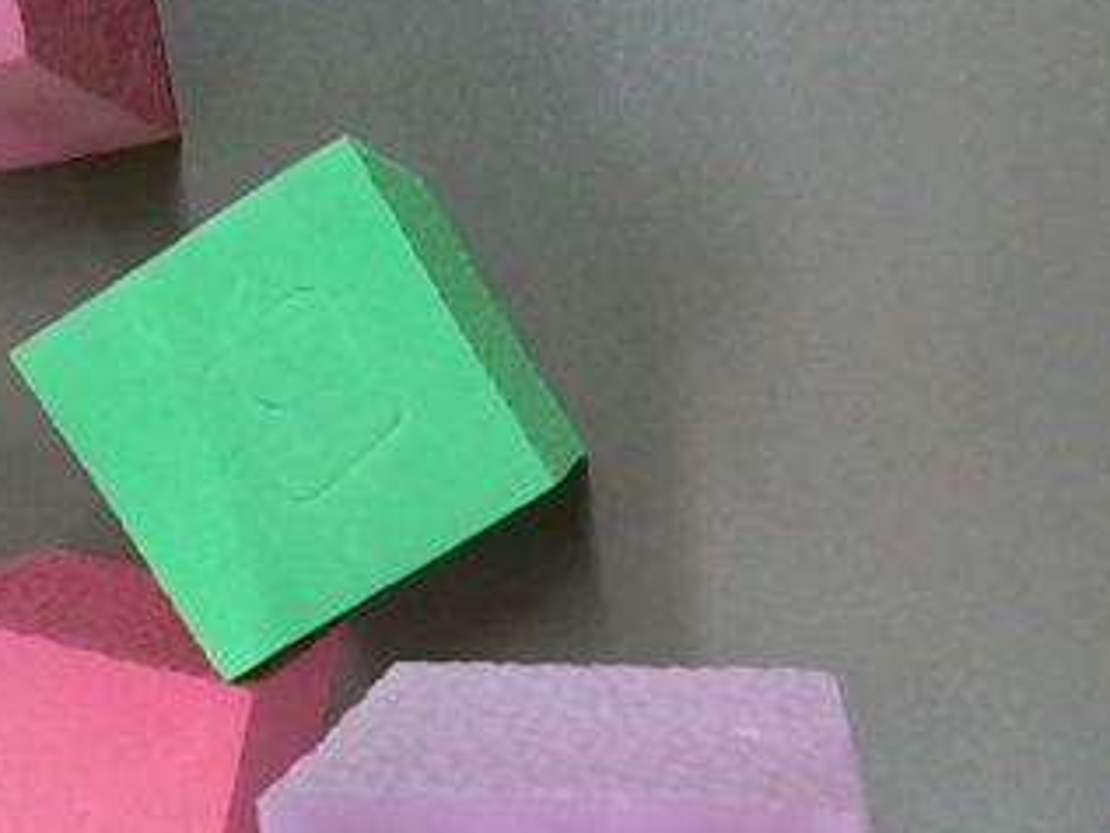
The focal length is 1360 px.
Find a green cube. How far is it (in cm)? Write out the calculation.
Position in the image: (306, 404)
Edges: (192, 232), (413, 568)
Size in the image = √((413 - 192)² + (568 - 232)²) = 402 px
Real size ≈ 5.9 cm
Distance = focal length · real size / size in the image = 1360 · 5.9 / 402 = 20.0 cm
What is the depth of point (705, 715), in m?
0.15
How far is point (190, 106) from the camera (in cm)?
25.5
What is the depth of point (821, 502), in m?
0.27
